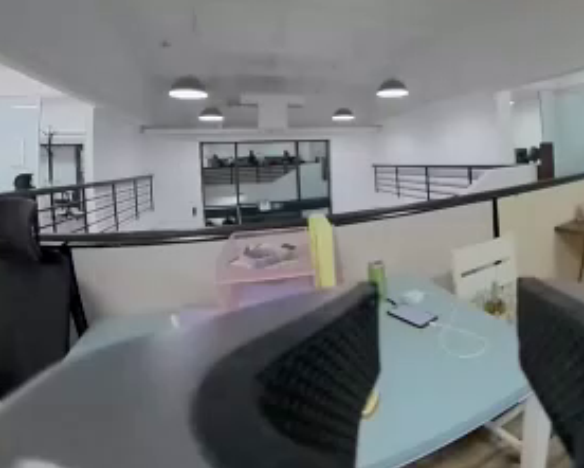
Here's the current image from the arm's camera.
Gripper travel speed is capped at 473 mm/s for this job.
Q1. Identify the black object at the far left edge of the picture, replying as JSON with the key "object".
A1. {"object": "office chair"}

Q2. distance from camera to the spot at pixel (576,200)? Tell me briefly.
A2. Roughly 4.9 feet.

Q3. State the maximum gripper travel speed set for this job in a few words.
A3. 473 mm/s

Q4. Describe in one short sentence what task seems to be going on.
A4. A gripper is being held near a tabletop with small items on it, perhaps to handle one, but the exact task is unclear.

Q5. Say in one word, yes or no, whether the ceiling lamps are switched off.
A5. No

